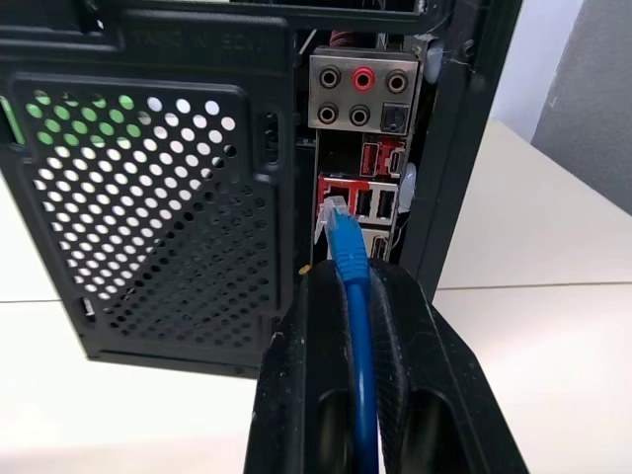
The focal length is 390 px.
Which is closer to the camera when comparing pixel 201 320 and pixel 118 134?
pixel 118 134

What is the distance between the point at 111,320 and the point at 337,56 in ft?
0.602

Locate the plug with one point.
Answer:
[341,222]

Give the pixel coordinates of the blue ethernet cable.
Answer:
(357, 327)

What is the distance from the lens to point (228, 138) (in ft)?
0.486

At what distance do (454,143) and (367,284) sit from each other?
90 millimetres

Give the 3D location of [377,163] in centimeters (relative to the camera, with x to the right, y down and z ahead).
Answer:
(2.7, -3.0, 15.8)

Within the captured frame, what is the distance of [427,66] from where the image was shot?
0.133m

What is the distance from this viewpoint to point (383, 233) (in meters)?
0.175

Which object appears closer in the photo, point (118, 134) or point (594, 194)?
point (118, 134)

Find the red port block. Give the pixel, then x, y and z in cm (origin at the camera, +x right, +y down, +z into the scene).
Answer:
(348,196), at (1.6, -1.7, 16.5)

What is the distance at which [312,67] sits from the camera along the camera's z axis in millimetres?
135

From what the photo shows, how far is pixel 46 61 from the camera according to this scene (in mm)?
136

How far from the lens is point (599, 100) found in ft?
1.774

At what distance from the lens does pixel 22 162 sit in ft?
0.523

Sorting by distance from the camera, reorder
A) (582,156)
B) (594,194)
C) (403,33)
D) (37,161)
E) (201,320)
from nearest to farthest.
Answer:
(403,33), (37,161), (201,320), (594,194), (582,156)

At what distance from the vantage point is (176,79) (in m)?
0.137

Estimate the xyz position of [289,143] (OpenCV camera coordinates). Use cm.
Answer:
(-0.8, -3.6, 14.9)

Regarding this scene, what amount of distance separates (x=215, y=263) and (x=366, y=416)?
133 mm
